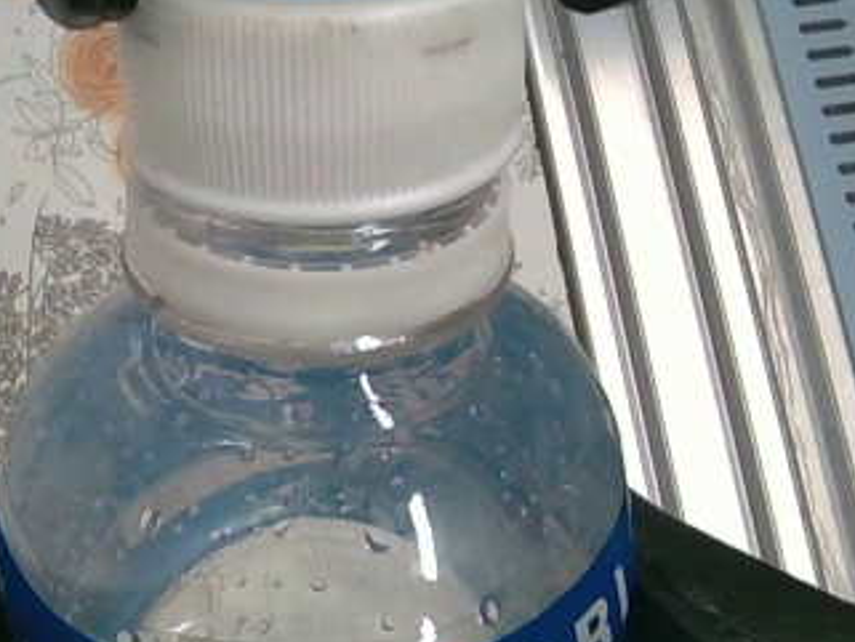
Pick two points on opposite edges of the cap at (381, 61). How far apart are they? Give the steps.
Real size ≈ 2.8 cm
Opposite edges: (121, 61), (523, 61)
Size in pixels = 523 - 121 = 402 px
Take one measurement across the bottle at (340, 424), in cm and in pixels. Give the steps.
Real size ≈ 5.5 cm
Opposite edges: (14, 424), (613, 424)
Size in pixels = 613 - 14 = 599 px
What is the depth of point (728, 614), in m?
0.082
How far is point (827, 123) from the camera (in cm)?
37.8
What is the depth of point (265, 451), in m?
0.081
